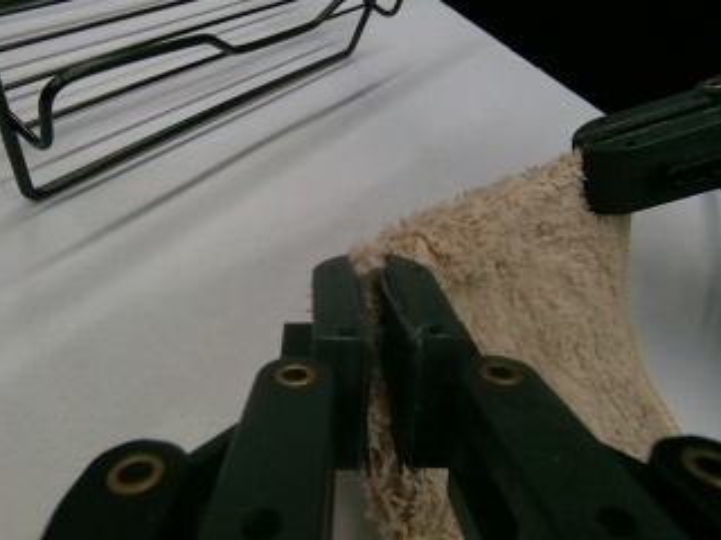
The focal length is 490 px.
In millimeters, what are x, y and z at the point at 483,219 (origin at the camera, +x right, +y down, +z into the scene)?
(32, -14, 135)

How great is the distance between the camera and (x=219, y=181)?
0.198 m

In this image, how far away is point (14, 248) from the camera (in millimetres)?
151

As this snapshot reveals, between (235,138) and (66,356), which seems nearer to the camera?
(66,356)

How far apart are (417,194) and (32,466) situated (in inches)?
7.25

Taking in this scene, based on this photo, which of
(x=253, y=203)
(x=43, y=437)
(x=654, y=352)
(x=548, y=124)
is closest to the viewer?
(x=43, y=437)

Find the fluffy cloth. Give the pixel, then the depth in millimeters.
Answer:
(514, 271), 142 millimeters

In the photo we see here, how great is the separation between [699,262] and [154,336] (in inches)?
11.15

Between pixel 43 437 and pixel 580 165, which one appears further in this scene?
pixel 580 165

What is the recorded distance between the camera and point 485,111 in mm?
301

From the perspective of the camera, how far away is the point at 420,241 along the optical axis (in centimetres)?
11.9

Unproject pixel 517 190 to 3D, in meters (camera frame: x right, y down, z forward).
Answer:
(0.045, -0.023, 0.148)

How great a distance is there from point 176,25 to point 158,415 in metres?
0.206

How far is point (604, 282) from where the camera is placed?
160mm

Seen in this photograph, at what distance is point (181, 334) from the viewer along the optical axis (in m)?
0.155

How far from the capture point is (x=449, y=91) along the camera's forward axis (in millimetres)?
301

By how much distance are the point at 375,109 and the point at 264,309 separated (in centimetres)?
14.3

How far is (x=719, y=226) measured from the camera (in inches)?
12.31
